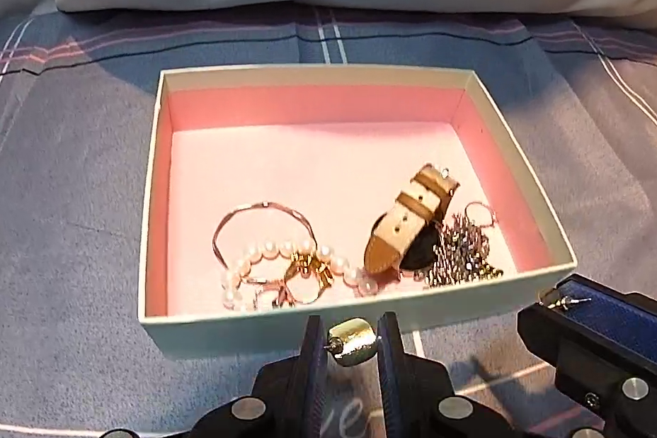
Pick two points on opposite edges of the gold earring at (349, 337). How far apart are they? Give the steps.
Physical size ~ 1.4 cm
Endpoints: (343, 321), (360, 364)
Size in the image = sqrt((360 - 343)**2 + (364 - 321)**2) = 46 px
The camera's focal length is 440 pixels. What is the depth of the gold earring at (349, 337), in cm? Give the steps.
Distance = focal length * physical size / size in the image = 440 * 1.4 / 46 = 13.4 cm
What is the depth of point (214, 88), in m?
0.24
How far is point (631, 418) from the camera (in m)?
0.07
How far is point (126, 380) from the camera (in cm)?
16.7
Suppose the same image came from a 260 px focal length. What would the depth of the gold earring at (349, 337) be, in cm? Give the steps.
Distance = focal length * physical size / size in the image = 260 * 1.4 / 46 = 7.9 cm
